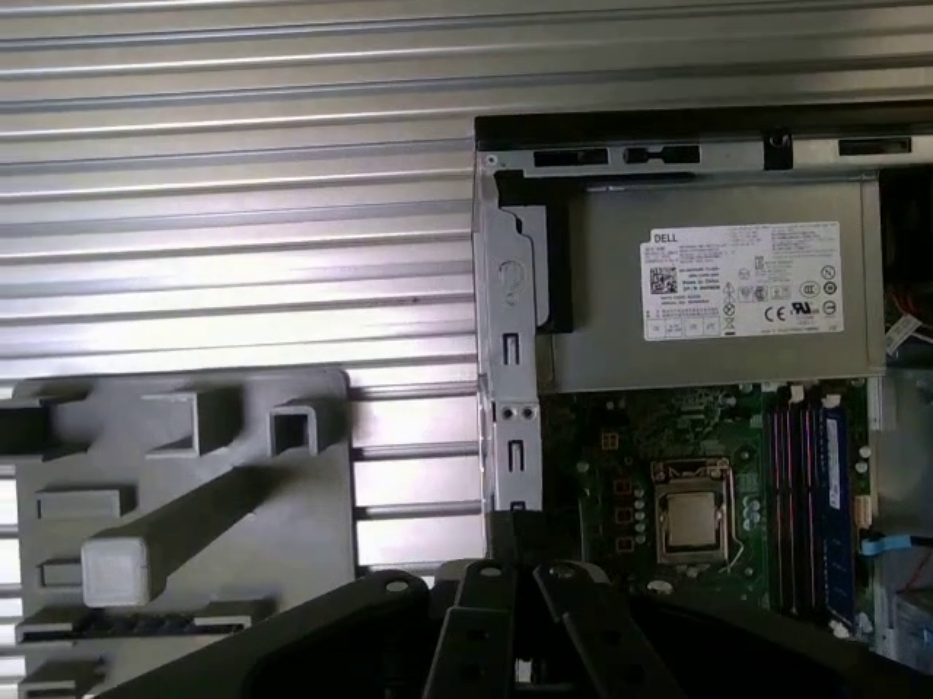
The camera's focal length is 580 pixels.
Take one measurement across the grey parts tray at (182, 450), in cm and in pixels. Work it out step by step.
True size ≈ 21.5 cm
Edges: (20, 538), (351, 523)
Apparent size = √((351 − 20)² + (538 − 523)²) = 331 px
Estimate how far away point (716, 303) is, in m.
0.220
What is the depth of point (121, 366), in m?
0.376
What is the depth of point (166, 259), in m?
0.375
